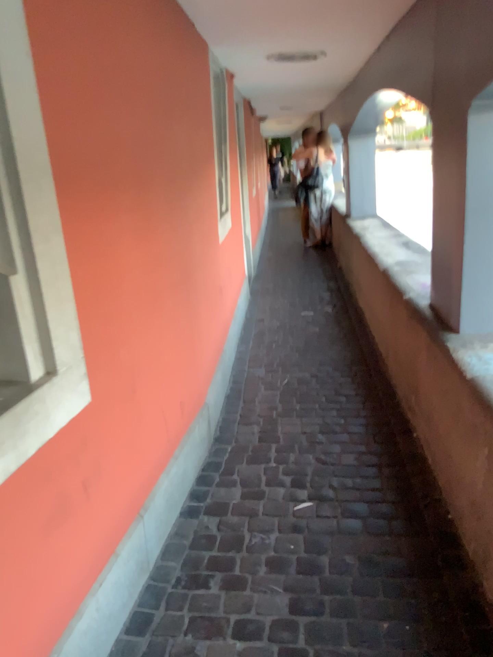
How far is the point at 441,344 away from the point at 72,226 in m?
1.45

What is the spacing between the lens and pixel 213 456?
2.53 m

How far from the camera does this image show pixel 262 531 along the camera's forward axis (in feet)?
6.59

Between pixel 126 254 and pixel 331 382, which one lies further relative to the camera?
pixel 331 382

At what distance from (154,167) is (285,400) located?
1.61 m

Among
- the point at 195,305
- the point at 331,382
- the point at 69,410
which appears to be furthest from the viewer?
the point at 331,382

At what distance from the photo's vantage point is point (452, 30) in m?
1.92

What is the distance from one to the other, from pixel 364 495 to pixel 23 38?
1.91 m

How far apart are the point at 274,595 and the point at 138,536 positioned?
476 mm

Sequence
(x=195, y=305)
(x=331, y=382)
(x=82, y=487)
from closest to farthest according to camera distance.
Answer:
(x=82, y=487)
(x=195, y=305)
(x=331, y=382)

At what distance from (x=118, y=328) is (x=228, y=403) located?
149 centimetres

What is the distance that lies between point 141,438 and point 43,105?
109cm

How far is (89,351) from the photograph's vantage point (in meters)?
1.49

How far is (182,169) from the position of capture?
7.54 feet

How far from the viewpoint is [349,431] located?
2678 millimetres

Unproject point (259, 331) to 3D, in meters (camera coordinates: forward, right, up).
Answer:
(4.34, 0.11, -0.08)

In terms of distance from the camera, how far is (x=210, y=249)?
3.07m

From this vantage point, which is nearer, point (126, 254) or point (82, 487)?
point (82, 487)

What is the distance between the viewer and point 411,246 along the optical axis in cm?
408

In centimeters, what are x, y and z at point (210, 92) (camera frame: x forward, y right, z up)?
(328, -21, 139)

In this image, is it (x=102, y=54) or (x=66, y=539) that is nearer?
(x=66, y=539)

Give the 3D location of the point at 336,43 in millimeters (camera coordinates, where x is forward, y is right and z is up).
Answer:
(3146, 531, 1623)

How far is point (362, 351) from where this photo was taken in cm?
376
